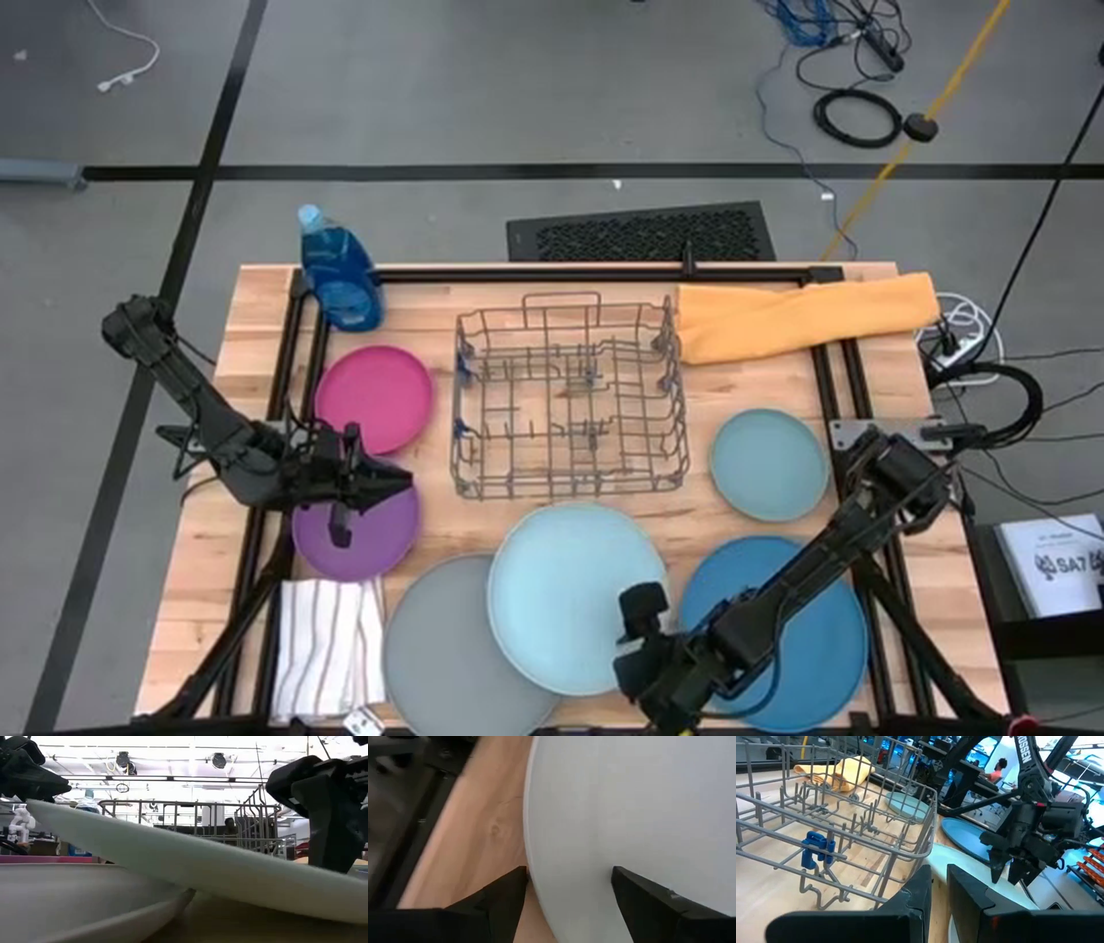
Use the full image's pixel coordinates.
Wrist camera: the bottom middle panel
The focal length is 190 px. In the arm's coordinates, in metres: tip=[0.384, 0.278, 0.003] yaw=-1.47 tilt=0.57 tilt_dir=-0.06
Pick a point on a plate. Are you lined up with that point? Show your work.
Plate: pixel (627, 810)
Going straight down, the gripper lands at: (570, 871)
Offset right in the picture: about 0.035 m
Offset up in the picture: about 0.037 m
Picture right, in the arm's axes = (cos(yaw), sin(yaw)) = (cos(-1.47), sin(-1.47)) = (0.101, -0.995)
Picture up, in the arm's axes = (-sin(yaw), cos(yaw)) = (0.995, 0.101)
Move = offset right * picture right + offset up * picture up = 0.035 * (0.101, -0.995) + 0.037 * (0.995, 0.101) = (0.040, -0.031) m
Goal = tip + move = (0.384, 0.278) + (0.040, -0.031) = (0.424, 0.247) m
Length of the move = sqrt(0.040^2 + (-0.031)^2) = 0.051 m
Lined up (within 0.02 m)? 0.051 >= 0.02, so no
